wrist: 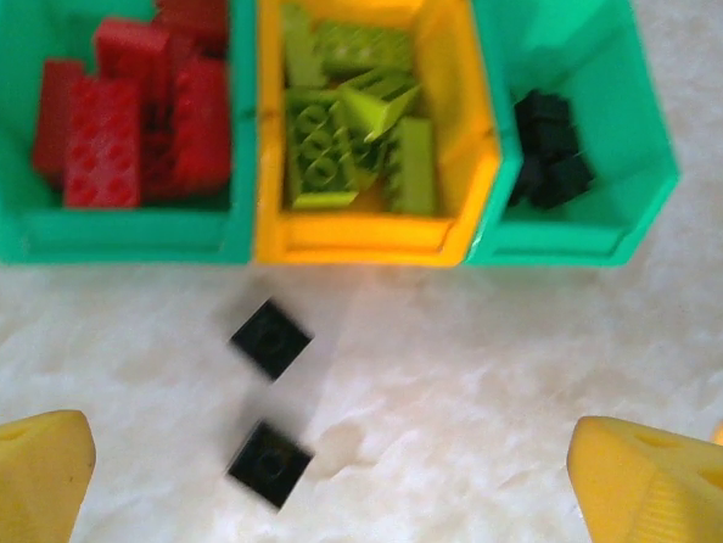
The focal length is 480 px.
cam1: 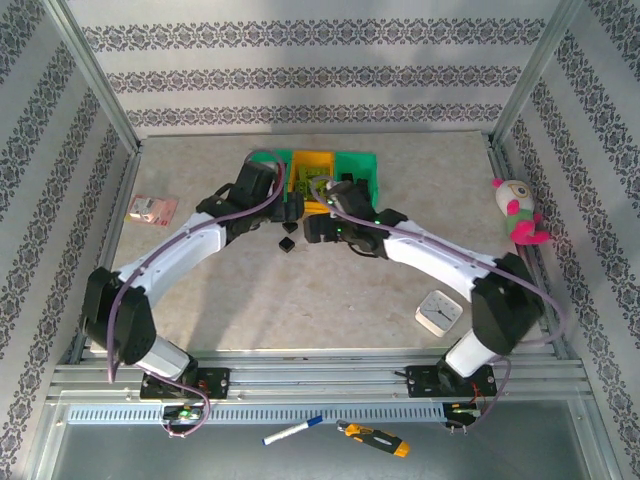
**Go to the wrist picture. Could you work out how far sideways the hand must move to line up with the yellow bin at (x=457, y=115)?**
right 0.071 m

